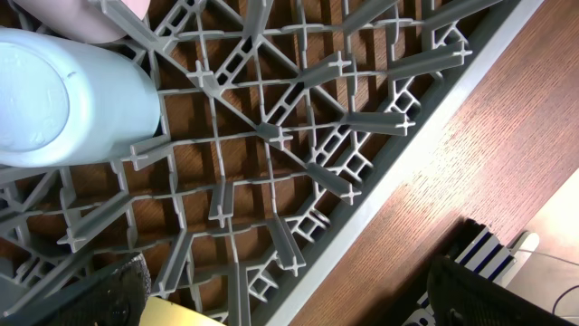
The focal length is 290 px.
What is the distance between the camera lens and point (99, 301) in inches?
2.80

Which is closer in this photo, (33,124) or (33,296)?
(33,124)

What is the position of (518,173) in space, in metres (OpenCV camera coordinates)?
(0.240, 0.011, 0.301)

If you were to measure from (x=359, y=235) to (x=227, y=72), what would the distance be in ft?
0.62

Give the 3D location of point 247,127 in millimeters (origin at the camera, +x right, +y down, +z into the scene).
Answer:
(-32, -29, 240)

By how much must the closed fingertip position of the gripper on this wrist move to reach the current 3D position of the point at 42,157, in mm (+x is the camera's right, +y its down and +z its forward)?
(-104, -37, 29)

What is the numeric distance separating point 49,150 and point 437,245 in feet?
1.06

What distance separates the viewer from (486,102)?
0.918ft

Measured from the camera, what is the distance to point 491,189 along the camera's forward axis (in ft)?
0.98

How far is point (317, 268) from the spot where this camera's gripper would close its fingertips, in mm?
163

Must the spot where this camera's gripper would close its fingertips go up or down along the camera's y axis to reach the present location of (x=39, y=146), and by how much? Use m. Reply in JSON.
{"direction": "up", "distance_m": 0.042}

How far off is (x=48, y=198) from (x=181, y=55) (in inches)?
5.86

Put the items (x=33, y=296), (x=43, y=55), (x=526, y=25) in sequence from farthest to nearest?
(x=526, y=25) > (x=33, y=296) > (x=43, y=55)

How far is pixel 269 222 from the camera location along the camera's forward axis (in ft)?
0.80

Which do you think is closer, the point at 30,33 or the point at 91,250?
the point at 30,33

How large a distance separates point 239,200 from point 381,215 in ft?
0.45

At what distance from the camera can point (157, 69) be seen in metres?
0.22

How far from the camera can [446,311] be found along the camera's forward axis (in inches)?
3.34

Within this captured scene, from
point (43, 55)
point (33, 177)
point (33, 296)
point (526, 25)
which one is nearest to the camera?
point (43, 55)

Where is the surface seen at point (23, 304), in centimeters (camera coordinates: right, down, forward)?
(-14.4, 7.8, 15.9)

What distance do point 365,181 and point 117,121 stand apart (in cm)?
19.1

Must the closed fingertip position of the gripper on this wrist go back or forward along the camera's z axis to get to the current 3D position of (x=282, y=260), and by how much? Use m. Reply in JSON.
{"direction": "forward", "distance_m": 0.084}

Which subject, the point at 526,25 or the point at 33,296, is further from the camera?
the point at 526,25

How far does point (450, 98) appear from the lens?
0.24m

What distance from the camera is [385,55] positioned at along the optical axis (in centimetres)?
25.4

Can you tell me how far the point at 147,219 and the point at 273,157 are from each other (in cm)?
11.6

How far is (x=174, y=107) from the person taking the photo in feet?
0.75
